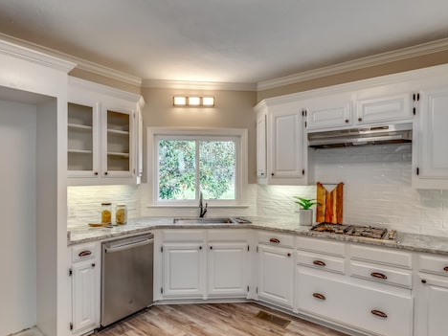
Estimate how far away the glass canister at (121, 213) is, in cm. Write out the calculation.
Edge pixels: (121, 203), (121, 225)
Actual size ≈ 24.4 cm
Size in the image = 225 - 203 = 22 px
Focal length ≈ 290 px
Distance = focal length · actual size / size in the image = 290 · 24.4 / 22 = 321.6 cm
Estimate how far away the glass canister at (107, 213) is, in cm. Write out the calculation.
Edge pixels: (106, 202), (106, 225)
Actual size ≈ 26.1 cm
Size in the image = 225 - 202 = 23 px
Distance = focal length · actual size / size in the image = 290 · 26.1 / 23 = 329.1 cm
